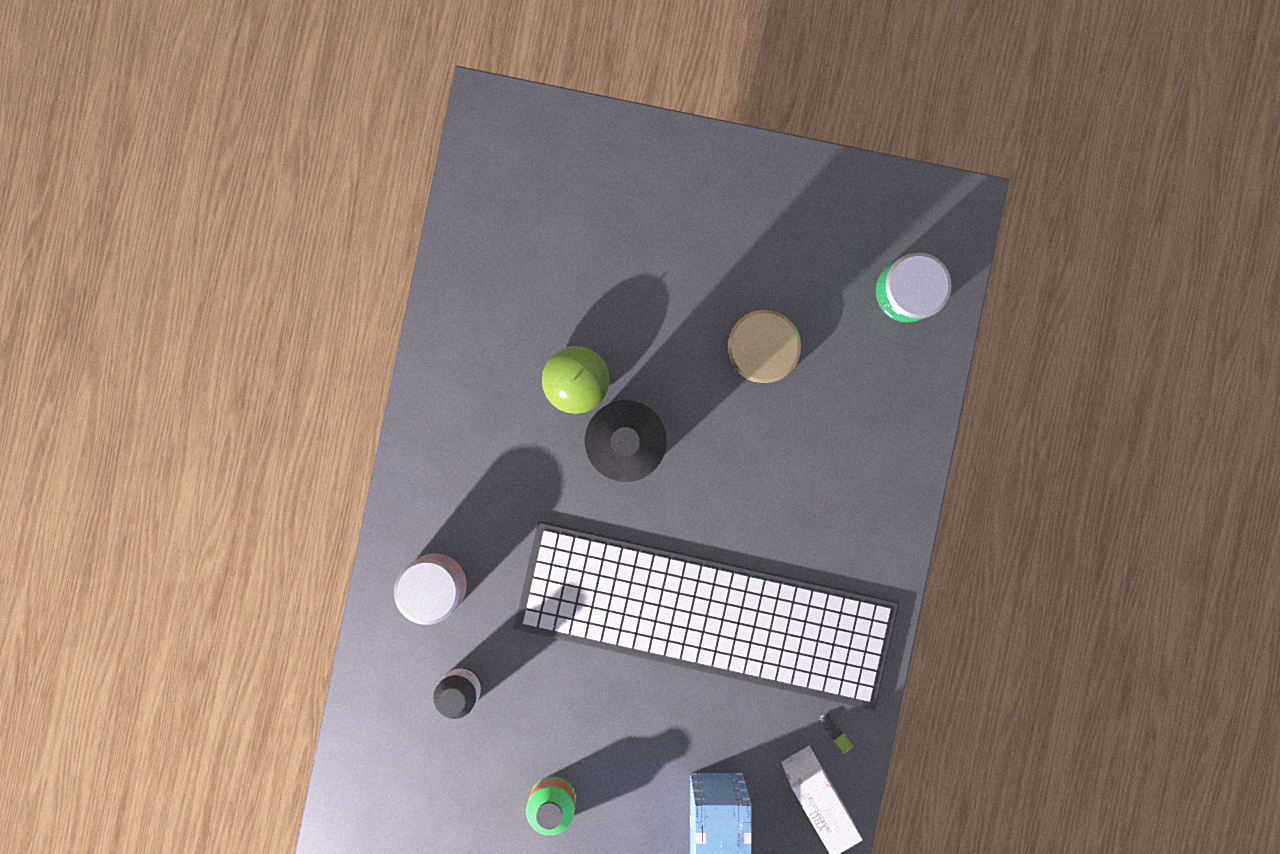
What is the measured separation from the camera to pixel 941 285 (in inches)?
96.33

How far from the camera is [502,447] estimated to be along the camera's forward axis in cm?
255.8

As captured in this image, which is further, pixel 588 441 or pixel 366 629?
pixel 366 629

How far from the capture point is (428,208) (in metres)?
2.56

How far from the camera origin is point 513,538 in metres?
2.56

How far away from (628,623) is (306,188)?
3.839 ft

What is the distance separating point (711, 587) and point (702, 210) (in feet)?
1.45

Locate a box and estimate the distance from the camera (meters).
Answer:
(821, 801), 2.372 meters

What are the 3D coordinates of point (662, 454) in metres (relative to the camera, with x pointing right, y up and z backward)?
(0.024, -0.029, -2.321)

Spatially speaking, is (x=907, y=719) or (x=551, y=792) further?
(x=907, y=719)

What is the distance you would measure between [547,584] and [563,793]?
243mm

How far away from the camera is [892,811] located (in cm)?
340.9

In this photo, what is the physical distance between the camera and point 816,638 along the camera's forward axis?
8.338 ft

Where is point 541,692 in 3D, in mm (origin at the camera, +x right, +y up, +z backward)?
(-116, -312, -2559)

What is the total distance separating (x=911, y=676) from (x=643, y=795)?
0.95 meters

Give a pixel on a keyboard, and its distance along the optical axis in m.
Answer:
(706,615), 2.544 m

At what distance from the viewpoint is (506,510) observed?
255.8 cm

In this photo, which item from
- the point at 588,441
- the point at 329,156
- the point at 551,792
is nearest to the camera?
the point at 588,441

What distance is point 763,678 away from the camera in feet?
8.35
